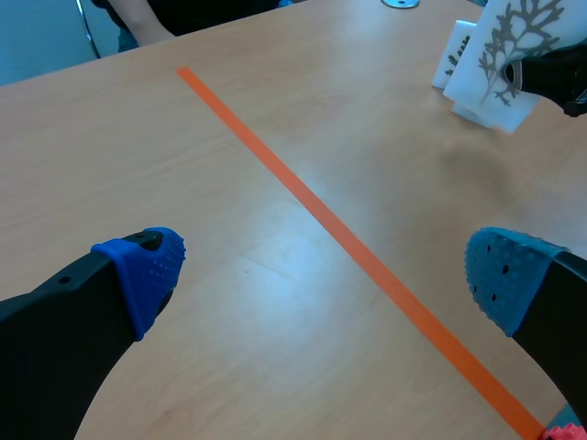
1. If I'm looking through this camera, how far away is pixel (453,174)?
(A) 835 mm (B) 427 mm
B
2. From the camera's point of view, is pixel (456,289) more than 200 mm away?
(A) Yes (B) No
A
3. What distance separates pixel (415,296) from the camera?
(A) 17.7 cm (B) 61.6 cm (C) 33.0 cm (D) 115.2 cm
C
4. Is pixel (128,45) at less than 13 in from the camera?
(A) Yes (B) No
B
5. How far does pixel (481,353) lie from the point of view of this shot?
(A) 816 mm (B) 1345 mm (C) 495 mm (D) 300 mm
D
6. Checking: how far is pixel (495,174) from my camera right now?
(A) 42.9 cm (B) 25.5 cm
A
